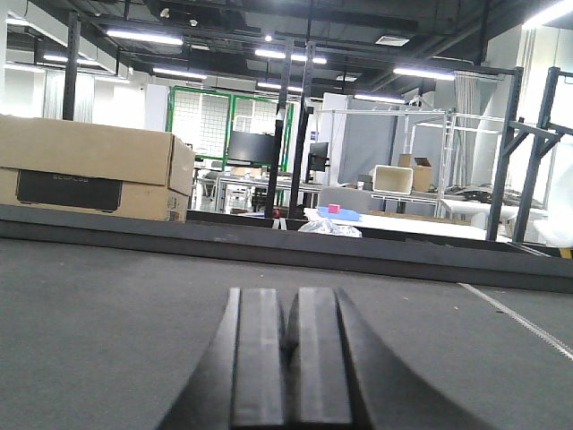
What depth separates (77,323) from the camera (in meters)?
0.61

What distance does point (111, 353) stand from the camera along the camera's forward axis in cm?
53.6

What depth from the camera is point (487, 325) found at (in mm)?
762

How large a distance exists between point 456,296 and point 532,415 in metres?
0.45

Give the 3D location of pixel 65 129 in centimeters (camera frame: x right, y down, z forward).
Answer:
(-52.3, -16.3, 105.1)

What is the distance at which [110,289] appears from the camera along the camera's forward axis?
760 millimetres

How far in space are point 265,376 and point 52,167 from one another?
1.12 meters

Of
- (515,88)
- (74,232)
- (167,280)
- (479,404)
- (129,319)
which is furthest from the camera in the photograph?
(515,88)

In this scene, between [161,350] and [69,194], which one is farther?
[69,194]

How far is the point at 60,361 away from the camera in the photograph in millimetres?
504

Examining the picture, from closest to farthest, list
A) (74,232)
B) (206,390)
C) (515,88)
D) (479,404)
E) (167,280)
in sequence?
(206,390) → (479,404) → (167,280) → (74,232) → (515,88)

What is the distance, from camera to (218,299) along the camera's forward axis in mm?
764

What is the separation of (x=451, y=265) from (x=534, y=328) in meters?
0.29

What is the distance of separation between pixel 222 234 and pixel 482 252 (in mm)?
613

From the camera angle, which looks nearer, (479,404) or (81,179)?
(479,404)

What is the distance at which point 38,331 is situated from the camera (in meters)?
0.58

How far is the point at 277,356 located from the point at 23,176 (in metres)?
1.15

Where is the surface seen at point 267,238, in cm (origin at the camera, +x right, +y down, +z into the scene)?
(-5.0, 9.8, 108.3)

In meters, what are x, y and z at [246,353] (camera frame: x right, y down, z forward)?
(-0.008, 0.030, 0.086)

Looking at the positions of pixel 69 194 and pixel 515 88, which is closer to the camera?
pixel 69 194

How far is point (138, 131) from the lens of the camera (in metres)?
1.05

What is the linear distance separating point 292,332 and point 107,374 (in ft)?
1.55

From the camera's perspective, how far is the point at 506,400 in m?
0.51
